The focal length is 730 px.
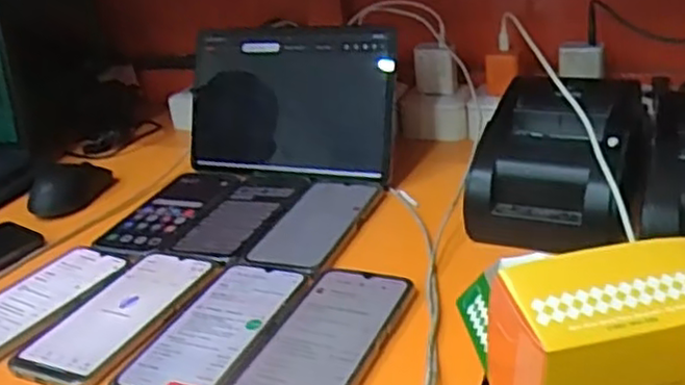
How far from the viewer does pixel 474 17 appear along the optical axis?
39.49 inches

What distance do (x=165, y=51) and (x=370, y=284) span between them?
727 mm

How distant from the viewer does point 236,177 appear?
2.700 ft

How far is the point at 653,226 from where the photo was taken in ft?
1.776

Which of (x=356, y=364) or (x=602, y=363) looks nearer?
(x=602, y=363)

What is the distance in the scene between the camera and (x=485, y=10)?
1.009 meters

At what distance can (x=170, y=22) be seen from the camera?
1.161 meters

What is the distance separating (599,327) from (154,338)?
0.337 meters

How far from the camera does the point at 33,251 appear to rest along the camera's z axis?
721 millimetres

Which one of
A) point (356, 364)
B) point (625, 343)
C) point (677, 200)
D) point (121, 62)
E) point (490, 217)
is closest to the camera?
point (625, 343)

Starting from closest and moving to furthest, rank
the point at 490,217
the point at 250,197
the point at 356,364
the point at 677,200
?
the point at 356,364, the point at 677,200, the point at 490,217, the point at 250,197

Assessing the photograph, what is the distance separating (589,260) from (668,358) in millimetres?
60

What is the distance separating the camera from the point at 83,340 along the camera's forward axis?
0.559m

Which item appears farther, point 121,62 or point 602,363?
point 121,62

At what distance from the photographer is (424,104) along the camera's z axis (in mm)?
895

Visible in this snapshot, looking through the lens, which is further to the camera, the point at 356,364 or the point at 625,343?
the point at 356,364

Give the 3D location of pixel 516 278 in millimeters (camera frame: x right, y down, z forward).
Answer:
(89, 44, 371)

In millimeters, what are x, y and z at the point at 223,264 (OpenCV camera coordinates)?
(-106, 65, 650)

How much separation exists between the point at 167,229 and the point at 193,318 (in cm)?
18.2

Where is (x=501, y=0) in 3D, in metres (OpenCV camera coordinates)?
(0.221, -0.267, 1.011)

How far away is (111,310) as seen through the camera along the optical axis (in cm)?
59.6

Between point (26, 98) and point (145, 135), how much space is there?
162mm

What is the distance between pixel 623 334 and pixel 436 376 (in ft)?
0.544
